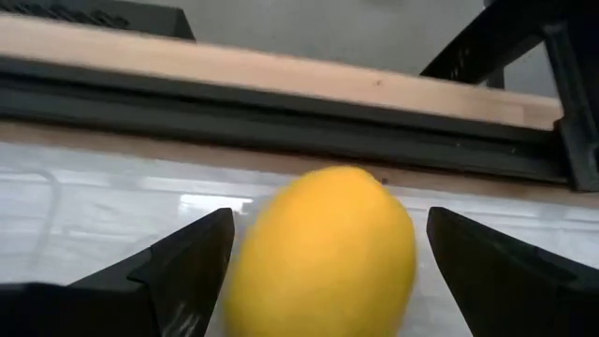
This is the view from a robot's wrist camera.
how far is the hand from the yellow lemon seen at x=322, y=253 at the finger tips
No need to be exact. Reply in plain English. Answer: Something like 1 inch.
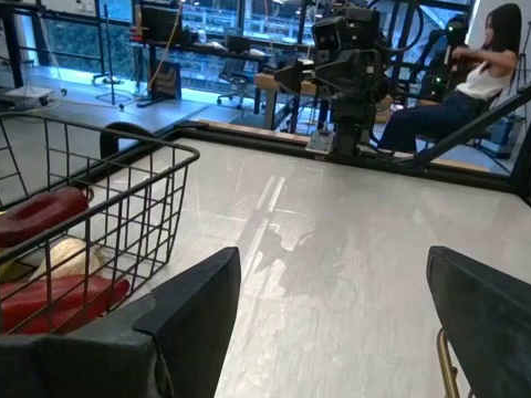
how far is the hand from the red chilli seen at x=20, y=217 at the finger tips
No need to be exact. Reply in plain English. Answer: Something like 13 inches.
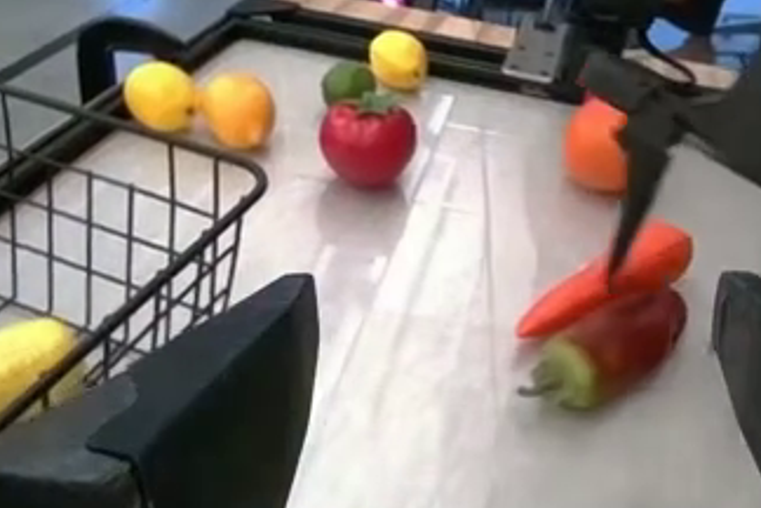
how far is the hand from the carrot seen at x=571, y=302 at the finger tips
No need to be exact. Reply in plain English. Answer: Something like 14 inches.
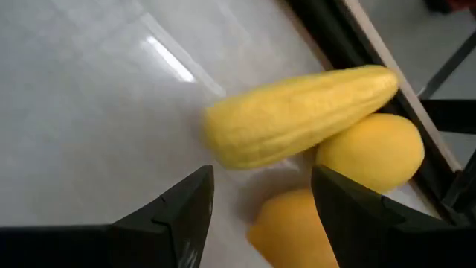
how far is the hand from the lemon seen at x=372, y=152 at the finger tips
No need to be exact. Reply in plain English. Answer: Something like 3 inches.
